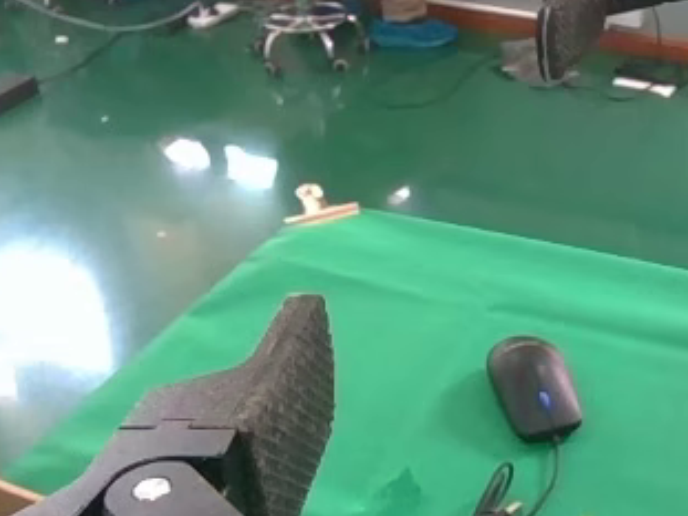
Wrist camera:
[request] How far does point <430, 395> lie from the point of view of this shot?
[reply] Around 89.7 cm
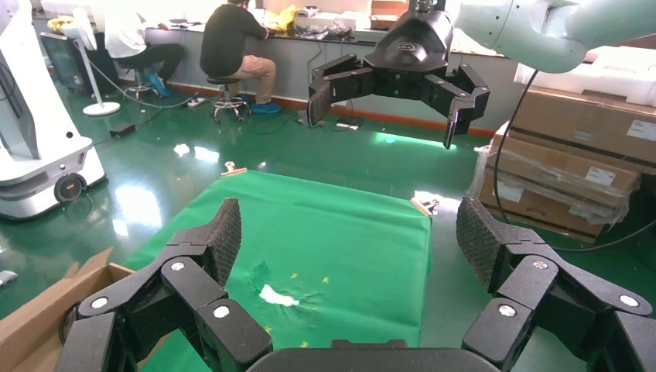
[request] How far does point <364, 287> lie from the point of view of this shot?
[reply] Around 75.4 cm
